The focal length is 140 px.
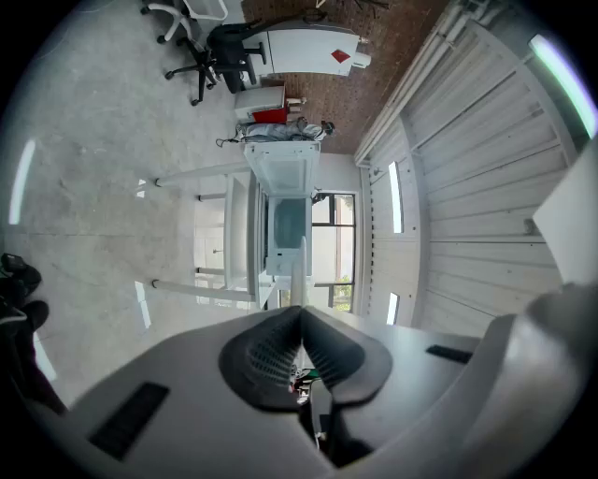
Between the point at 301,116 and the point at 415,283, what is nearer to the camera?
the point at 415,283

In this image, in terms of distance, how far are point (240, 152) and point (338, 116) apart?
75.18 inches

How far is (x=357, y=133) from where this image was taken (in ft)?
8.22

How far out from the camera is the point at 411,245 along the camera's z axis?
1.90 meters

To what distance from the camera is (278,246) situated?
26.88 inches

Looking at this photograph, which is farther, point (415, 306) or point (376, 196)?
point (376, 196)

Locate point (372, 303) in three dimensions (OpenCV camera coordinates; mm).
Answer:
(1764, 1637, 3049)

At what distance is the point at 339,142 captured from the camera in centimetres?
290.6

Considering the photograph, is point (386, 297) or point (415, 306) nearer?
point (415, 306)

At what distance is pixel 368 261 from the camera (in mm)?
3209

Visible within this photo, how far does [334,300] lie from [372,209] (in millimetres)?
2502

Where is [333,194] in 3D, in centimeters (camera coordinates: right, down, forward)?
(84.9, -110.7, 351.4)

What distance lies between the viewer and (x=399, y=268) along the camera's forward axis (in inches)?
86.29

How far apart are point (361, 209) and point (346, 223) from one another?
20.35 inches

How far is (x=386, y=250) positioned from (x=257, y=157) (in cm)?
298.9

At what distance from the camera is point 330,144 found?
118.55 inches

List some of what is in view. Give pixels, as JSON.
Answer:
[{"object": "plate", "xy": [299, 271]}]

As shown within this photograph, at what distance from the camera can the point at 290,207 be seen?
692 millimetres
